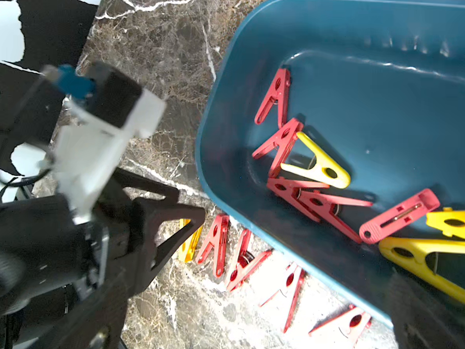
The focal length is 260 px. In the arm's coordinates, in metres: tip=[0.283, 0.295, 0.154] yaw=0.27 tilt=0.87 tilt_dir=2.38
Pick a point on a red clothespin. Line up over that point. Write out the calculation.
Red clothespin: at (412, 209)
Spot straight below the gripper: (321, 259)
Error right in the image ≈ 0.049 m
Error up in the image ≈ 0.029 m
Image right, in the arm's axes = (cos(yaw), sin(yaw)) = (cos(0.27), sin(0.27)) = (0.964, 0.267)
Image up, in the arm's axes = (-sin(yaw), cos(yaw)) = (-0.267, 0.964)
Move = error right × image right + error up × image up = 0.049 × (0.964, 0.267) + 0.029 × (-0.267, 0.964) = (0.039, 0.041) m
New position = tip + move = (0.283, 0.295) + (0.039, 0.041) = (0.322, 0.336) m
Length of the move = √(0.039² + 0.041²) = 0.057 m
Already lined up (within 0.02 m)? 0.057 ≥ 0.02, so no
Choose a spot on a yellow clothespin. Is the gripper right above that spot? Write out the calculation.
Yellow clothespin: at (407, 251)
Spot straight below the gripper: (321, 259)
Error right in the image ≈ 0.043 m
Error up in the image ≈ 0.003 m
Image right, in the arm's axes = (cos(yaw), sin(yaw)) = (cos(0.27), sin(0.27)) = (0.964, 0.267)
Image up, in the arm's axes = (-sin(yaw), cos(yaw)) = (-0.267, 0.964)
Move = error right × image right + error up × image up = 0.043 × (0.964, 0.267) + 0.003 × (-0.267, 0.964) = (0.041, 0.014) m
New position = tip + move = (0.283, 0.295) + (0.041, 0.014) = (0.324, 0.309) m
Length of the move = √(0.041² + 0.014²) = 0.043 m
Lined up (within 0.02 m)? 0.043 ≥ 0.02, so no
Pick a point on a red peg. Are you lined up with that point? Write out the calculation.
Red peg: at (220, 227)
Spot straight below the gripper: (321, 259)
Error right in the image ≈ -0.119 m
Error up in the image ≈ 0.011 m
Image right, in the arm's axes = (cos(yaw), sin(yaw)) = (cos(0.27), sin(0.27)) = (0.964, 0.267)
Image up, in the arm's axes = (-sin(yaw), cos(yaw)) = (-0.267, 0.964)
Move = error right × image right + error up × image up = -0.119 × (0.964, 0.267) + 0.011 × (-0.267, 0.964) = (-0.118, -0.021) m
New position = tip + move = (0.283, 0.295) + (-0.118, -0.021) = (0.165, 0.274) m
Length of the move = √((-0.118)² + (-0.021)²) = 0.120 m
Lined up (within 0.02 m)? 0.120 ≥ 0.02, so no
